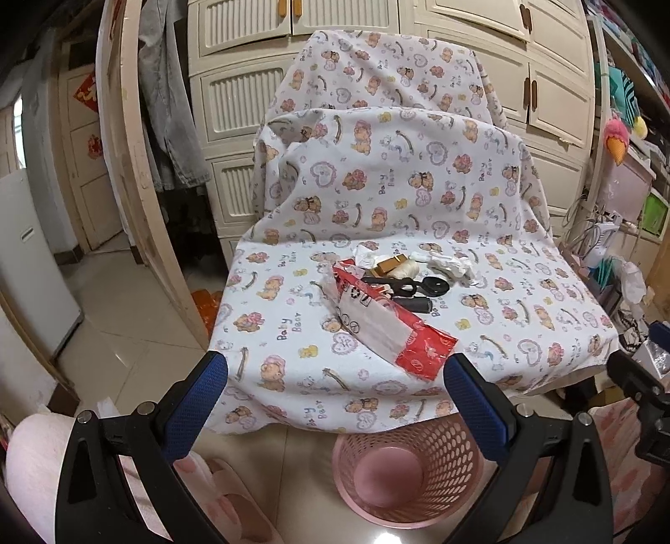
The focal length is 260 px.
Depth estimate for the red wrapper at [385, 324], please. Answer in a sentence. I'd estimate 8.8 inches.
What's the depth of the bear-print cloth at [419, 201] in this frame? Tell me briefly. 13.9 inches or so.
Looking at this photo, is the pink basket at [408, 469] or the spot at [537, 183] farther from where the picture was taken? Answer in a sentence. It would be the pink basket at [408, 469].
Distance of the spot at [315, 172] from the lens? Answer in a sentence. I'd estimate 12.3 inches.
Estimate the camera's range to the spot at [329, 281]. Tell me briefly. 12.7 inches from the camera.
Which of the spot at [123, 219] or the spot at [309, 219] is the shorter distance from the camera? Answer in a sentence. That's the spot at [309, 219].
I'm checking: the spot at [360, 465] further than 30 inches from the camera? no
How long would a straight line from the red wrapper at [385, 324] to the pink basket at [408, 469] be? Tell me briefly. Straight line: 18.4 inches.
